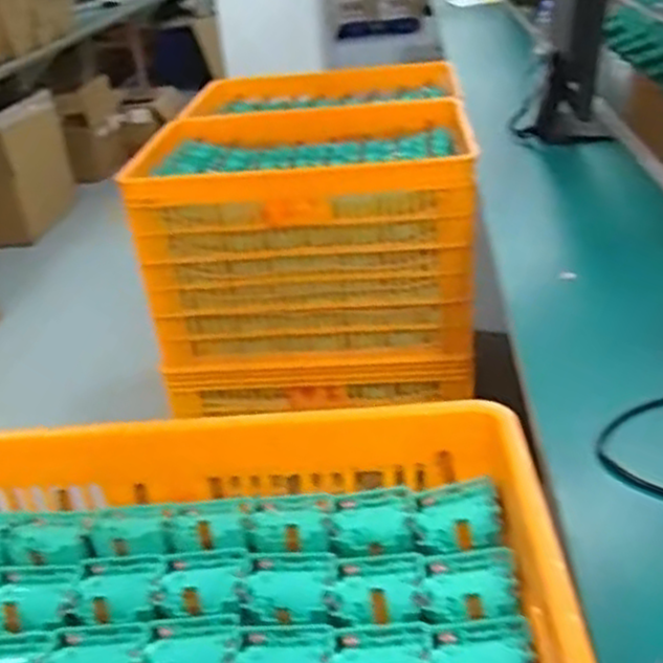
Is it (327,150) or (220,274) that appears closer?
(220,274)

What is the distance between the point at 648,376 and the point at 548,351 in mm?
227

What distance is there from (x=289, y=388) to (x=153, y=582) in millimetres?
1031

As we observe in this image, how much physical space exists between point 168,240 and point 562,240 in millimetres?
750

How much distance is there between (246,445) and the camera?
0.752m

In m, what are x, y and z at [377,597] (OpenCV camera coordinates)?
(0.036, 0.207, 0.610)

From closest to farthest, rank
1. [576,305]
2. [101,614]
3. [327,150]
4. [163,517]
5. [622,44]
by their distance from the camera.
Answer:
1. [101,614]
2. [163,517]
3. [576,305]
4. [327,150]
5. [622,44]

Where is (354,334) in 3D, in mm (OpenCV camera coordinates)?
(47, 7, 1623)

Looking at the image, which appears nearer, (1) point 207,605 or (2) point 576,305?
(1) point 207,605

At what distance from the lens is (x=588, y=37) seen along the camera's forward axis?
1452 millimetres

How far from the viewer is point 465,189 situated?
4.762 ft

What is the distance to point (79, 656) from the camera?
614 mm

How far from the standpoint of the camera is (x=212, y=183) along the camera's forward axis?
148.8 cm

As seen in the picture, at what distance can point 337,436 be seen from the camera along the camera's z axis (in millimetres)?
750

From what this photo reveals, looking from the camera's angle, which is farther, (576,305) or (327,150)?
(327,150)

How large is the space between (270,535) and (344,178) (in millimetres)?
885

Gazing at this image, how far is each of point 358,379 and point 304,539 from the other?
3.241 feet

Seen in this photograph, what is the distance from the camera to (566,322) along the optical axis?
4.830 ft

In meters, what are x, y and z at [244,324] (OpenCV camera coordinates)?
(-0.177, -0.015, 1.632)

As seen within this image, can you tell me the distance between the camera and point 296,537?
0.687 meters

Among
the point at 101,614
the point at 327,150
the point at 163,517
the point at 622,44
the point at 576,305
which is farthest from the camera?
the point at 622,44

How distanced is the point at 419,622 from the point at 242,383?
1.131 m

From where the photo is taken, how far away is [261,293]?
1585mm
